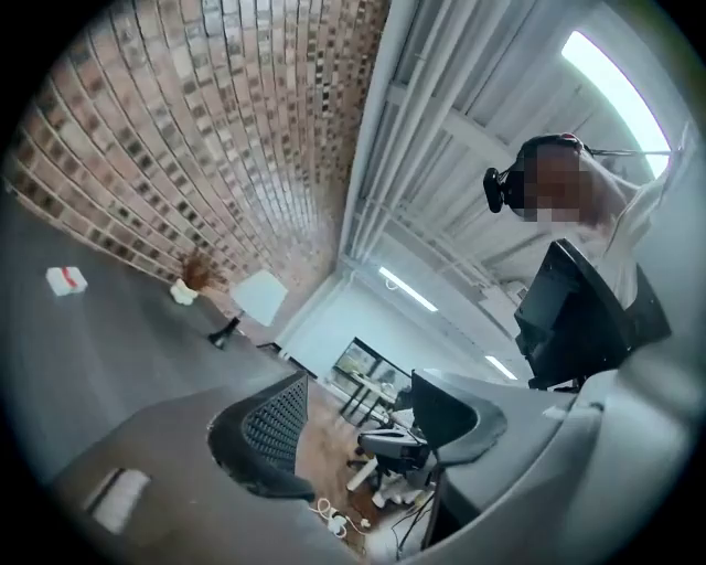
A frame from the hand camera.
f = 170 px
**What's the range from the camera to pixel (212, 373)?
1. 0.2 m 2. 0.4 m**
2.

**depth from camera for pixel (405, 259)
1. 3.1 m 2. 6.5 m**
1.

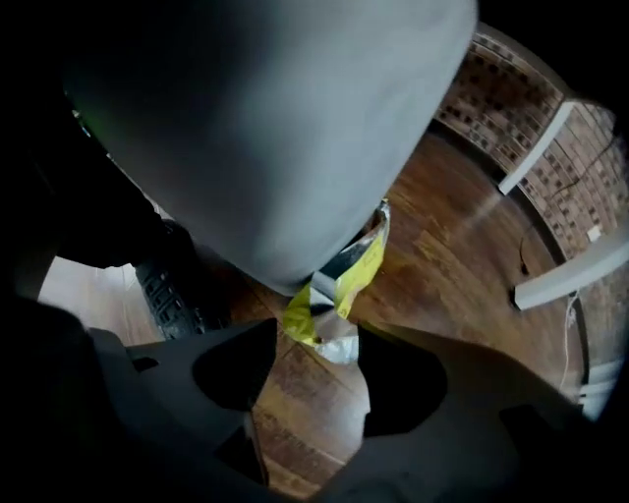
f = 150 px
**What's the range from the camera to pixel (246, 302)? Report lengths in m.**
0.2 m

**depth from camera for pixel (389, 244)
Report lengths in m.**
0.3 m

